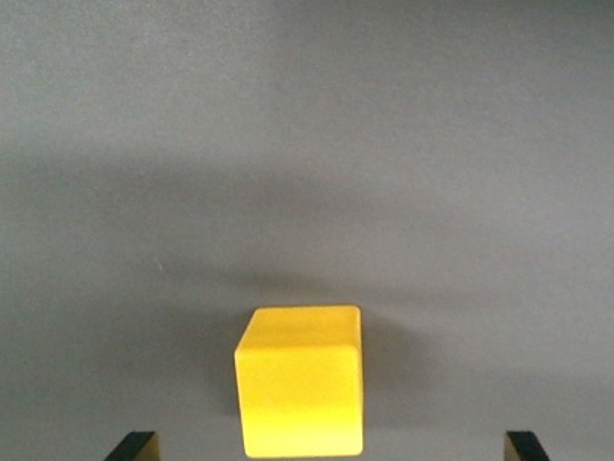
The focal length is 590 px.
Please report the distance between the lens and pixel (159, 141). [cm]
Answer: 26.7
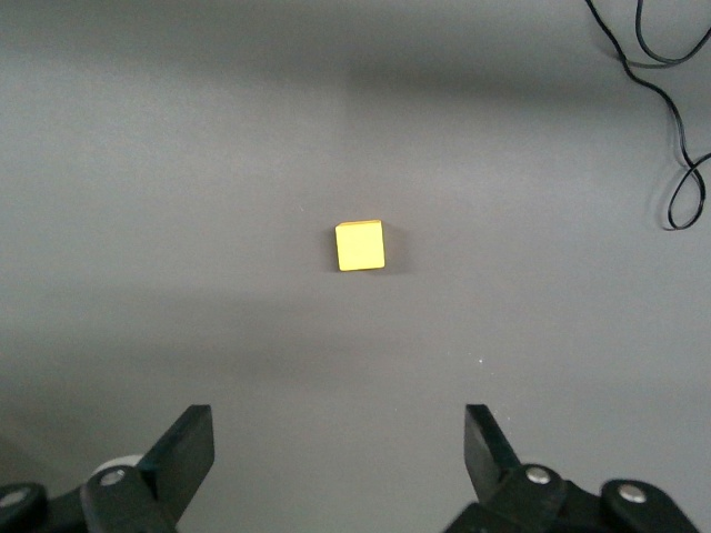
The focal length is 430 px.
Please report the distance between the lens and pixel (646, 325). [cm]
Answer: 52.0
